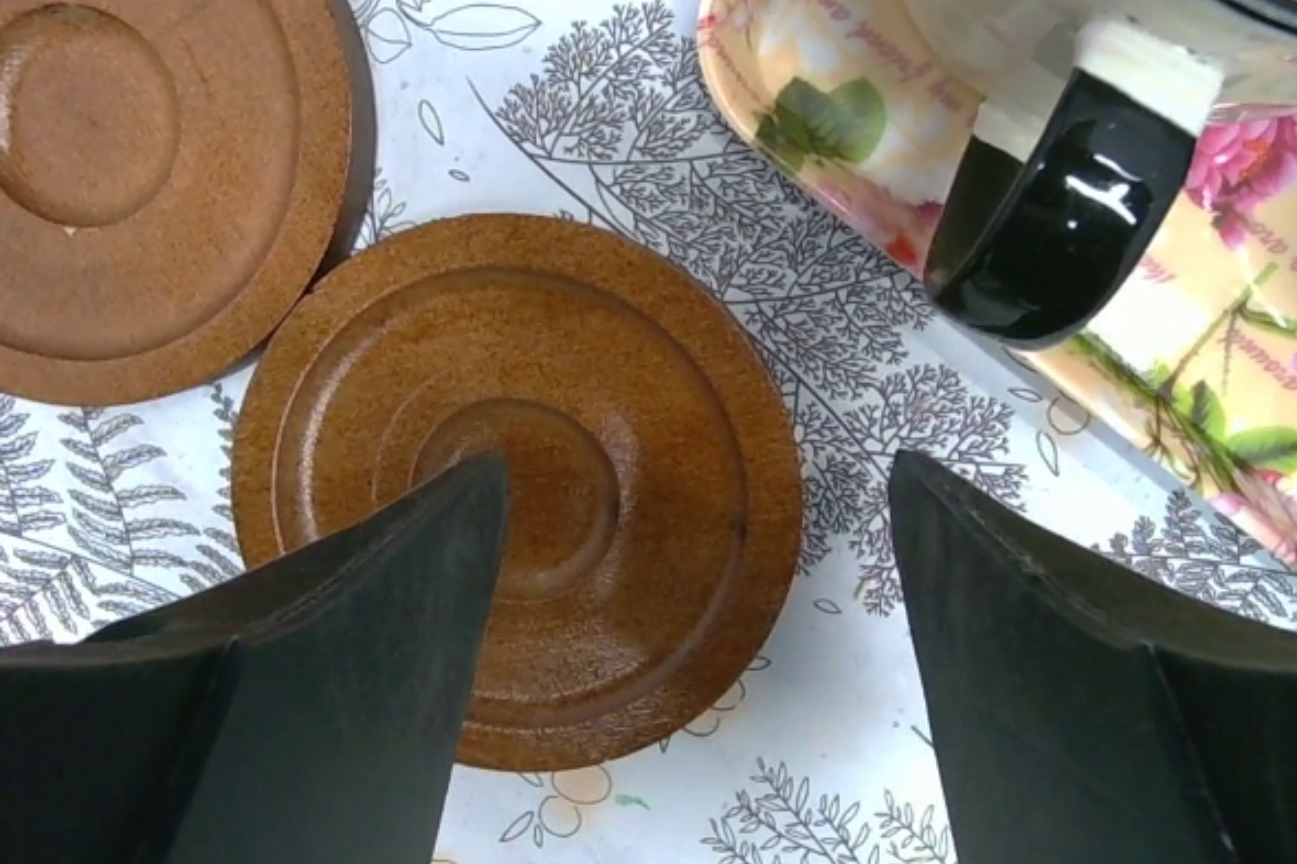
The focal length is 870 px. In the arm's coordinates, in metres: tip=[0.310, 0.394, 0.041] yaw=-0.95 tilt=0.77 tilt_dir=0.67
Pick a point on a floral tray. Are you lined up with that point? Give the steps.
Floral tray: at (1247, 355)
Spot straight below the gripper: (700, 458)
Gap right in the picture ≈ 0.102 m
Gap up in the picture ≈ 0.019 m
Picture right, in the arm's axes = (cos(yaw), sin(yaw)) = (cos(-0.95), sin(-0.95)) = (0.582, -0.813)
Picture up, in the arm's axes = (-sin(yaw), cos(yaw)) = (0.813, 0.582)
Move = gap right × picture right + gap up × picture up = 0.102 × (0.582, -0.813) + 0.019 × (0.813, 0.582) = (0.075, -0.072) m
New position = tip + move = (0.310, 0.394) + (0.075, -0.072) = (0.385, 0.322) m
Distance to move = √(0.075² + (-0.072)²) = 0.104 m
Lined up (within 0.02 m)? 0.104 ≥ 0.02, so no
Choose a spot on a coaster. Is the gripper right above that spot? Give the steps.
Coaster: at (544, 341)
Spot straight below the gripper: (700, 458)
Gap right in the picture ≈ -0.029 m
Gap up in the picture ≈ 0.021 m
Picture right, in the arm's axes = (cos(yaw), sin(yaw)) = (cos(-0.95), sin(-0.95)) = (0.582, -0.813)
Picture up, in the arm's axes = (-sin(yaw), cos(yaw)) = (0.813, 0.582)
Move = gap right × picture right + gap up × picture up = -0.029 × (0.582, -0.813) + 0.021 × (0.813, 0.582) = (0.000, 0.036) m
New position = tip + move = (0.310, 0.394) + (0.000, 0.036) = (0.310, 0.430) m
Distance to move = √(0.000² + 0.036²) = 0.036 m
Lined up (within 0.02 m)? 0.036 ≥ 0.02, so no
